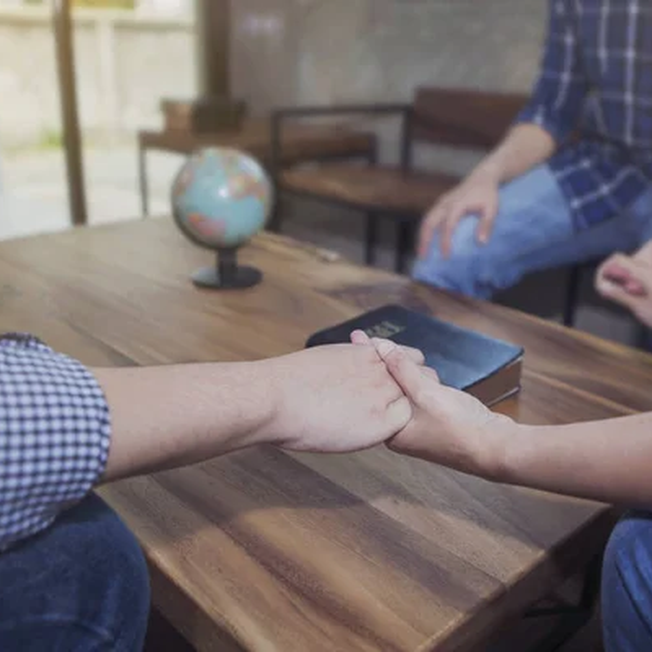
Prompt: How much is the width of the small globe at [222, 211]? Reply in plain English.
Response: Edge to edge, the small globe at [222, 211] spans 0.11 metres.

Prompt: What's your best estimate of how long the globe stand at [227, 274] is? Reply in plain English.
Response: The longest visible dimension of the globe stand at [227, 274] is 0.08 metres.

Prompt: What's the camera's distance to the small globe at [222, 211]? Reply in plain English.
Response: Seen from the camera, the small globe at [222, 211] lies at a depth of 1.29 metres.

